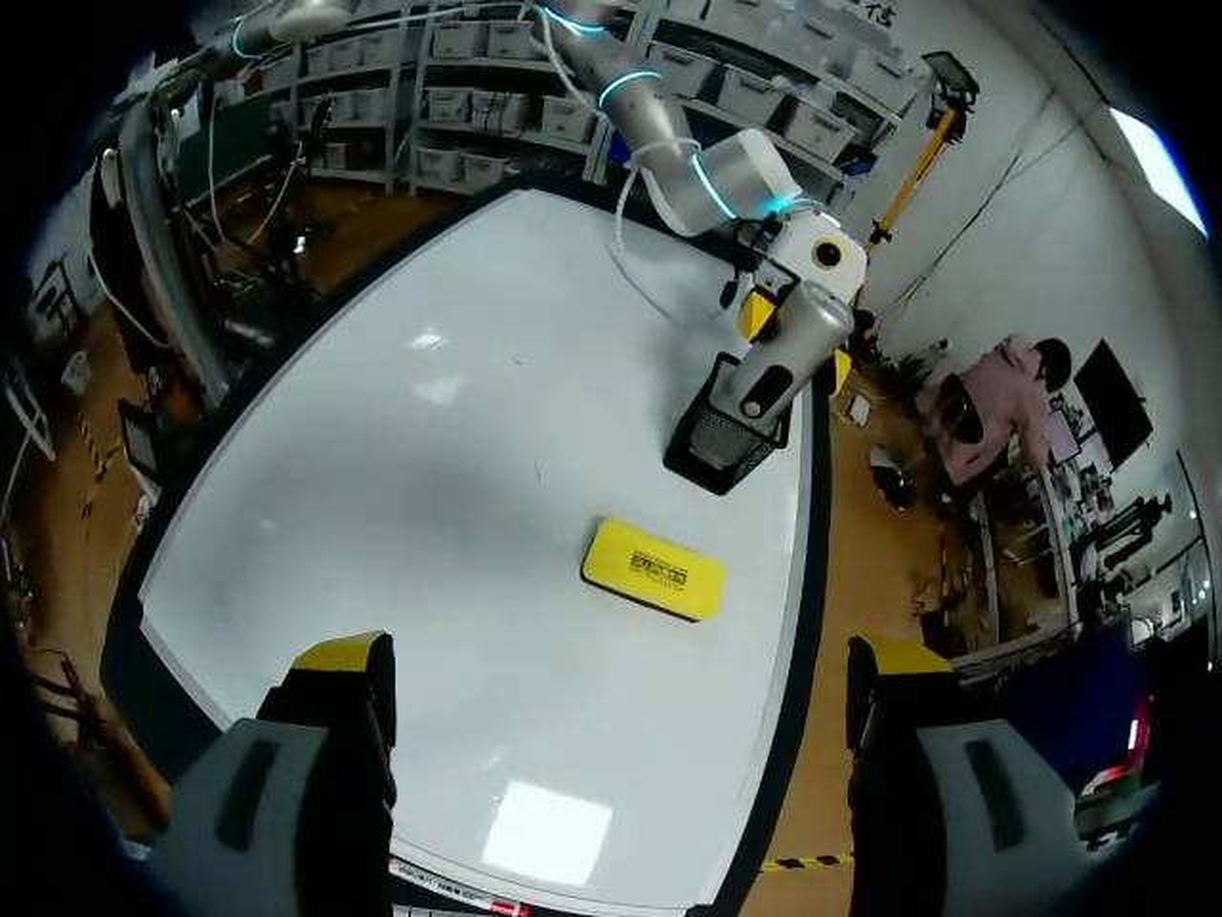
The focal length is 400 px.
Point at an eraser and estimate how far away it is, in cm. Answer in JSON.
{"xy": [653, 570], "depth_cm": 30.1}
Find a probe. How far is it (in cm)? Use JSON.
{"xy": [774, 373], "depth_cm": 26.2}
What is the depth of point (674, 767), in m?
0.245
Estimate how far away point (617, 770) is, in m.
0.235
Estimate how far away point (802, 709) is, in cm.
29.0
